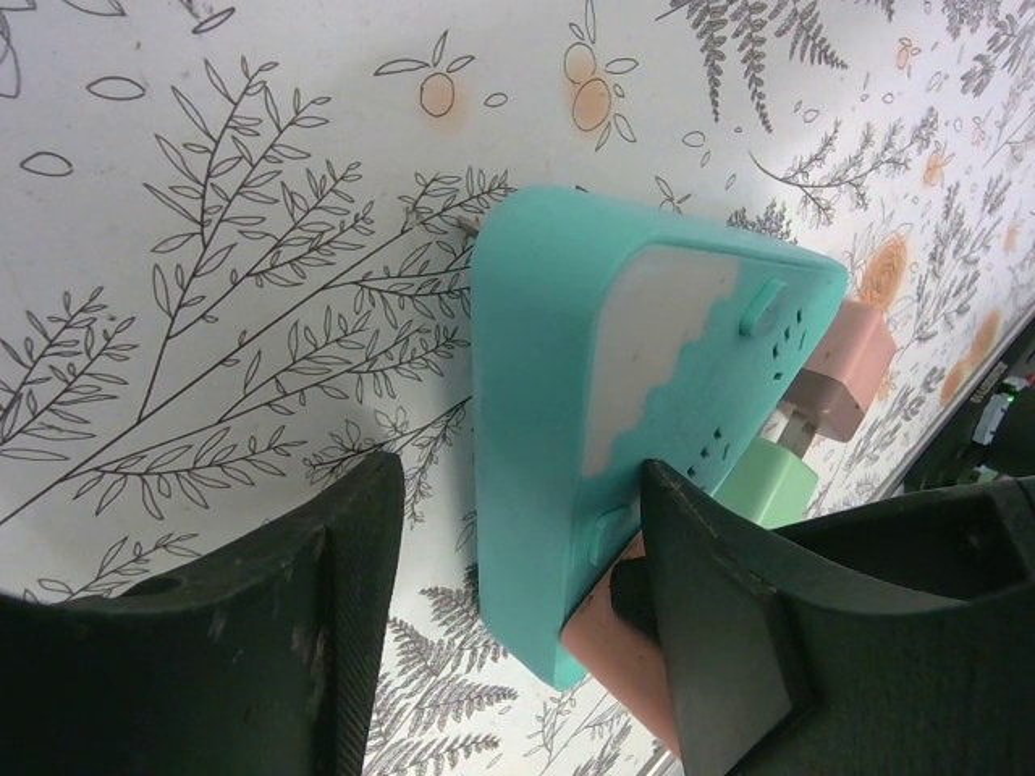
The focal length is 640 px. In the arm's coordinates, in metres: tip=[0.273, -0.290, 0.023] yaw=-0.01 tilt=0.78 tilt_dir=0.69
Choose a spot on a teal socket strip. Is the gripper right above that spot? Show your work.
Teal socket strip: at (647, 372)
Spot straight below the gripper: (516, 469)
Offset right in the image: about 0.015 m
Offset up in the image: about 0.029 m
Image right, in the arm's axes = (cos(yaw), sin(yaw)) = (cos(-0.01), sin(-0.01)) = (1.000, -0.010)
Image up, in the arm's axes = (-sin(yaw), cos(yaw)) = (0.010, 1.000)
Move = offset right * image right + offset up * image up = 0.015 * (1.000, -0.010) + 0.029 * (0.010, 1.000) = (0.015, 0.029) m
Target = tip + move = (0.273, -0.290) + (0.015, 0.029) = (0.288, -0.261) m
Distance to move = sqrt(0.015^2 + 0.029^2) = 0.033 m
Lined up (within 0.02 m)? 0.033 >= 0.02, so no
